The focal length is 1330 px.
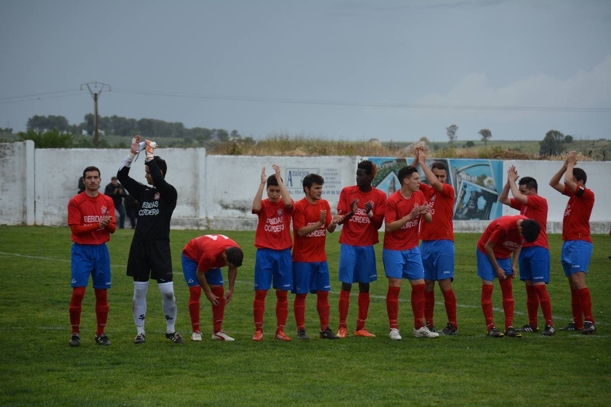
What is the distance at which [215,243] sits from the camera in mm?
16781

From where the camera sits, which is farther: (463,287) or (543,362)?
(463,287)

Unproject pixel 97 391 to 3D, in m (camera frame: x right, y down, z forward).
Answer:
(-1.96, 1.77, 12.52)

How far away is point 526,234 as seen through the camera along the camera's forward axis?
16641 millimetres

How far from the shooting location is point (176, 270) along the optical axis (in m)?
31.3

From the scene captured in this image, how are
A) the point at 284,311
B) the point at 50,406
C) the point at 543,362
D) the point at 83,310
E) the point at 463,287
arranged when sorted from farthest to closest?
the point at 463,287 > the point at 83,310 > the point at 284,311 > the point at 543,362 > the point at 50,406

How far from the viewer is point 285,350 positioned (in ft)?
52.6

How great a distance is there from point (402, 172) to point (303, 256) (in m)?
1.77

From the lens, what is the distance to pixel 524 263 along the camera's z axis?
18547mm

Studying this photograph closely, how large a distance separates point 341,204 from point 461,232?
3675 cm

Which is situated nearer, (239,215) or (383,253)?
(383,253)

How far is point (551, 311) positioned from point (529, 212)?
1.85 meters

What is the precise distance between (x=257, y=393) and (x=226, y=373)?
1522 millimetres

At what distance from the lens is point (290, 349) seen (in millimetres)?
16187

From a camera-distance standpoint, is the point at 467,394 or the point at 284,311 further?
the point at 284,311

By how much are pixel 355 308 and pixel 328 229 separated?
16.7 ft

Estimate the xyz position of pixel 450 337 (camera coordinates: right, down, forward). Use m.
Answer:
(1.93, 1.79, 17.77)

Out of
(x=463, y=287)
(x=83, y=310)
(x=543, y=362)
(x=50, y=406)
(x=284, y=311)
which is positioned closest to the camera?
(x=50, y=406)

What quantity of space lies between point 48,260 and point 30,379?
66.6 feet

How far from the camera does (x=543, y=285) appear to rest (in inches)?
716

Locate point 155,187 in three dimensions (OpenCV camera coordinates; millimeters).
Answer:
(-1962, -210, 17328)

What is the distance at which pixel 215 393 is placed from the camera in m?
12.4

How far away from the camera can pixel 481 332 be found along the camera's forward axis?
1841 cm
